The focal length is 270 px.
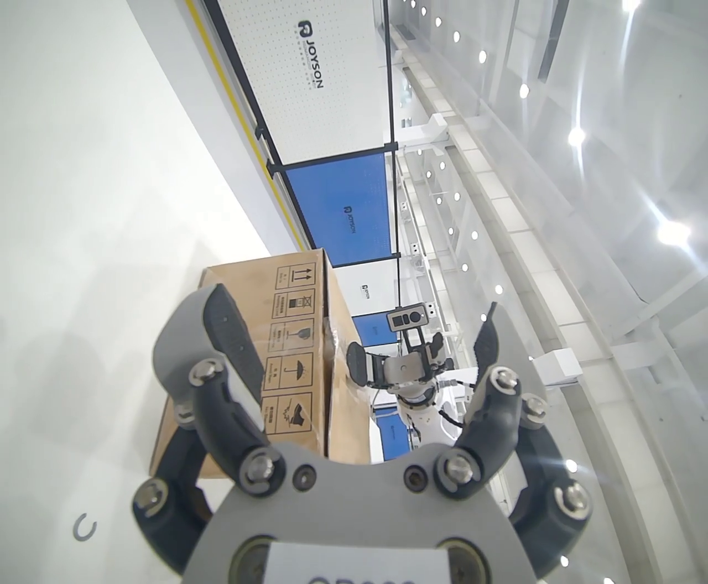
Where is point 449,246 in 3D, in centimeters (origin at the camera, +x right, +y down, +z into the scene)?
(248.3, -127.0, 742.2)

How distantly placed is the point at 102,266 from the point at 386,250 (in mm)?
3318

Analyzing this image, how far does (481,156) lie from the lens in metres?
6.048

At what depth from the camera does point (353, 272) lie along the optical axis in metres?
3.764

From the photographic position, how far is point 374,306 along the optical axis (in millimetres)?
4535

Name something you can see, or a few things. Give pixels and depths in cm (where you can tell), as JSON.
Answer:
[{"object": "ring", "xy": [83, 527]}, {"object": "box", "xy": [287, 354], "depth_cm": 27.0}]

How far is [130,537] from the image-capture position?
19.2cm

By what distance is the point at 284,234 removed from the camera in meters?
2.615

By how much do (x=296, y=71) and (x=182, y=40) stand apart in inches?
30.02

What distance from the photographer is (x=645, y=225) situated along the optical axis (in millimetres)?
3255

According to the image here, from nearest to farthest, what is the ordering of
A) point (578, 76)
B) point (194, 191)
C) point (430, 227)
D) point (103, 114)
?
point (103, 114) → point (194, 191) → point (578, 76) → point (430, 227)

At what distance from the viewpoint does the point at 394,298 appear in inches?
171.80

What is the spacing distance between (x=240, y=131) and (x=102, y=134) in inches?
83.32

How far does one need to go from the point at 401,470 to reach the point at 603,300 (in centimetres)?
561.6

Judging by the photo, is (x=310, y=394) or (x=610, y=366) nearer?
(x=310, y=394)

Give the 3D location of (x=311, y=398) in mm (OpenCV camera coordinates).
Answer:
(-45, 98, 241)

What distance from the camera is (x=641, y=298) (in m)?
3.490

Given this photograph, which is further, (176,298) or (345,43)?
(345,43)
